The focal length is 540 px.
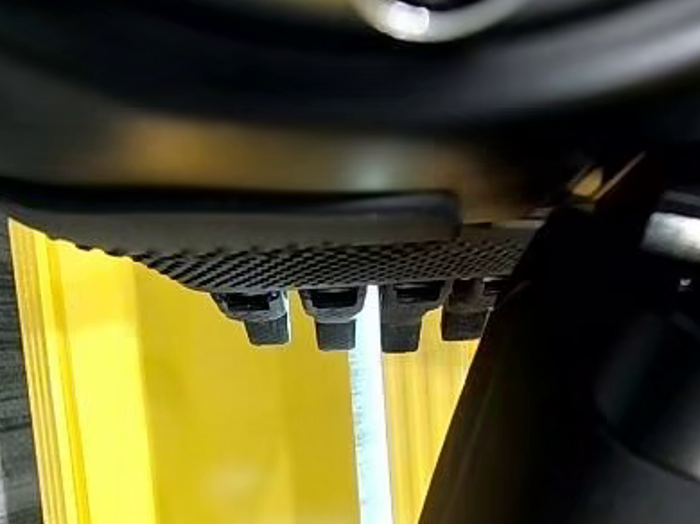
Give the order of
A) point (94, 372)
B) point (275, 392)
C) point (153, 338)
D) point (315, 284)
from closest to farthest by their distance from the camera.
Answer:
1. point (315, 284)
2. point (94, 372)
3. point (153, 338)
4. point (275, 392)

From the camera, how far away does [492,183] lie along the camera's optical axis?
0.190 feet

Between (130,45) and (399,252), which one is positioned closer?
(130,45)

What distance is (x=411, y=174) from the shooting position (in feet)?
0.192

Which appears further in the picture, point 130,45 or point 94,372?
point 94,372

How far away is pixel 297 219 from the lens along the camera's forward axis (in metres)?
0.067

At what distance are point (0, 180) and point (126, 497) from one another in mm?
563

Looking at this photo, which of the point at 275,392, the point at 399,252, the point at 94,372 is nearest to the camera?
the point at 399,252

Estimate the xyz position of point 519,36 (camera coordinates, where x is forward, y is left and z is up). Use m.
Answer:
(0.045, -0.013, 0.017)

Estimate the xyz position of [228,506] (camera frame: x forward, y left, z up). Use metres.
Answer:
(0.643, 0.151, -0.304)

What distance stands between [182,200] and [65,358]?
50.7 centimetres

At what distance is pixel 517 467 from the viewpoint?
56 mm

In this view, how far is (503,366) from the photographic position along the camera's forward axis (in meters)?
0.061

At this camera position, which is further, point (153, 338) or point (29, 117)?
point (153, 338)

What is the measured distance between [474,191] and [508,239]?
2.2 cm

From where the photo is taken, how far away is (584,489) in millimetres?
50

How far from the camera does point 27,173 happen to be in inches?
2.46

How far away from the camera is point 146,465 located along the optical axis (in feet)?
1.819

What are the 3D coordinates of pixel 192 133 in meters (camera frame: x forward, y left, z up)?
(0.056, 0.016, 0.012)

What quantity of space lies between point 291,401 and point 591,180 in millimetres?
736

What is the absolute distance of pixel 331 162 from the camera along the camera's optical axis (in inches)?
2.27

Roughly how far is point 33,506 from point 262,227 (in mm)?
759

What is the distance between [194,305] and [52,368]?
0.168 meters
